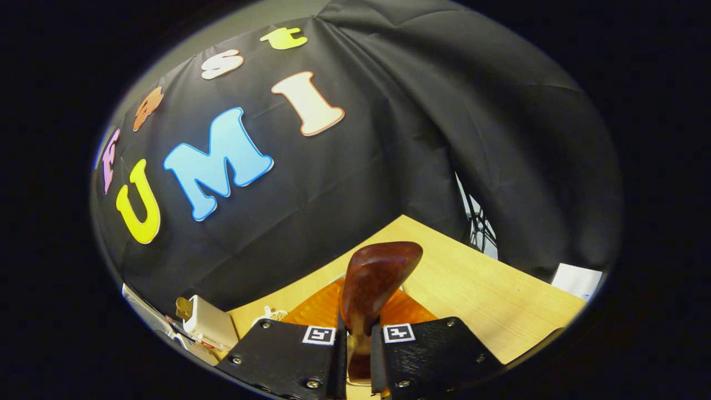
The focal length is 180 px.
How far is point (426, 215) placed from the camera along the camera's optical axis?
635mm

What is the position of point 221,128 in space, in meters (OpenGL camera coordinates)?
(-0.444, 0.279, -0.409)

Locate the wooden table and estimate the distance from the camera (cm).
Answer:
(489, 300), 18.8 cm

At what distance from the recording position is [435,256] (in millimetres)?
342

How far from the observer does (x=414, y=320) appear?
7.6 centimetres

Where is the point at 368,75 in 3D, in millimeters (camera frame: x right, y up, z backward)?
(47, 583, -540)

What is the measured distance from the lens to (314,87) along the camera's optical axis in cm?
49.9

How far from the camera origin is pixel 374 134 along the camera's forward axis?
0.576m

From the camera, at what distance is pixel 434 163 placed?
1.919ft

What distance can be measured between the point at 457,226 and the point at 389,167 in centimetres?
41.0

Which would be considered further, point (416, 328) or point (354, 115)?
point (354, 115)

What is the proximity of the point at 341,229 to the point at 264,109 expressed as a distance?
0.533 meters

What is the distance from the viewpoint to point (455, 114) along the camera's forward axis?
0.449 metres

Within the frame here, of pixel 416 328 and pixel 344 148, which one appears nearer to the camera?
pixel 416 328

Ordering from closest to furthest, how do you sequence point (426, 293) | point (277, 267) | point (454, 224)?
point (426, 293), point (277, 267), point (454, 224)

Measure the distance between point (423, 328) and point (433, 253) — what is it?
325mm

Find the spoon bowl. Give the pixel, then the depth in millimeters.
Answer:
[379, 273], 66 millimeters

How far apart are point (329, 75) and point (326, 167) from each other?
1.402 feet

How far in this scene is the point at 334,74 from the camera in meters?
0.513
